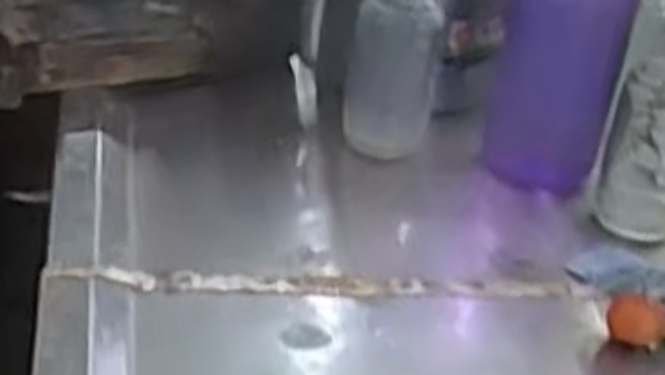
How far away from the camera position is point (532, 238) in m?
0.765

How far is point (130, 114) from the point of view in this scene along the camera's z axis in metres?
0.812

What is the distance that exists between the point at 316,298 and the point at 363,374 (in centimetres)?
4.5

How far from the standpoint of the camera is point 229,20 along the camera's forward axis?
0.891m

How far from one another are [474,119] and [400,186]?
0.094 m

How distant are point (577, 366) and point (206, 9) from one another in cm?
40.1

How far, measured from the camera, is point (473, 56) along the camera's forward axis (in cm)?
84.0

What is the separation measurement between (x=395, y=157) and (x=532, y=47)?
0.109 metres

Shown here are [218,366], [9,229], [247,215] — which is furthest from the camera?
[9,229]

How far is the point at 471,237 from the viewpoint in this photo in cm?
76.7

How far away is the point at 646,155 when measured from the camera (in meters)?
0.778

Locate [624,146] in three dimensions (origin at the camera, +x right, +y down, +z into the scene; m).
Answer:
(0.179, -0.025, 0.775)

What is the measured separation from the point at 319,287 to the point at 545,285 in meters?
0.122

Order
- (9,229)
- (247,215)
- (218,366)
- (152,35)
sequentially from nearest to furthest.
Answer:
(218,366) → (247,215) → (152,35) → (9,229)

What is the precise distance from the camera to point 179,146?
0.791 meters

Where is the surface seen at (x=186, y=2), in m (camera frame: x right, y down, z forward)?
(-0.106, -0.134, 0.914)

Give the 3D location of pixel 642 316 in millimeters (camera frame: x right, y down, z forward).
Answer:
(157, 65, 644)

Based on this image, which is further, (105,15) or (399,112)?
(105,15)

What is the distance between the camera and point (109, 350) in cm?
62.4

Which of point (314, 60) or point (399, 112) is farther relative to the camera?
point (314, 60)

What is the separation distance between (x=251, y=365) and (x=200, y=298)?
4.2cm

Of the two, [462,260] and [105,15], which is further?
[105,15]

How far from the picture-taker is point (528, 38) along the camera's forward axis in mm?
761
